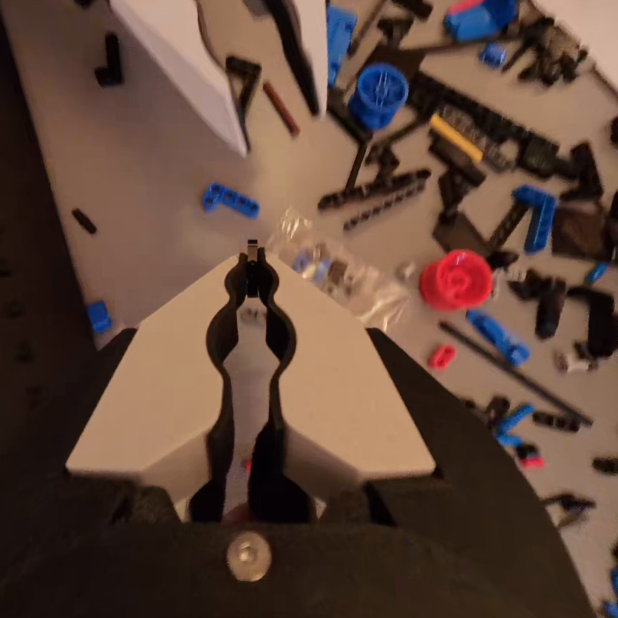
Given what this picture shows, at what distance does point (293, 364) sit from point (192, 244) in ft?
0.475

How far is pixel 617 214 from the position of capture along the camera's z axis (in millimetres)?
262

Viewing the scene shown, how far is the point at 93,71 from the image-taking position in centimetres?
20.9

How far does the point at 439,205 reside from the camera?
0.245 m

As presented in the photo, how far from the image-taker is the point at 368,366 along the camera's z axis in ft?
0.288

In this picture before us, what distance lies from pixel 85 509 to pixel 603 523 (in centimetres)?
26.8

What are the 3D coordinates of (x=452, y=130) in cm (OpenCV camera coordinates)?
(8.8, -11.3, 25.1)

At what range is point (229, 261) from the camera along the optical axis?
0.396 feet

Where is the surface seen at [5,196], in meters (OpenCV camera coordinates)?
(-0.154, -0.057, 0.170)

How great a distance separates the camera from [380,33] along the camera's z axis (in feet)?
0.828

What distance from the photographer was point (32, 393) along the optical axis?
159 millimetres

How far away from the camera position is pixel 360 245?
0.229m

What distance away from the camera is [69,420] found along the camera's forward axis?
66 millimetres

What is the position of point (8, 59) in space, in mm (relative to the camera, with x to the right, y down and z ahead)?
(-174, -145, 190)

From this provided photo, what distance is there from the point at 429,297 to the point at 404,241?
0.036 m

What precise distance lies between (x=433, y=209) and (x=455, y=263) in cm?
4.0

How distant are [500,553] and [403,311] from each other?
0.564 ft
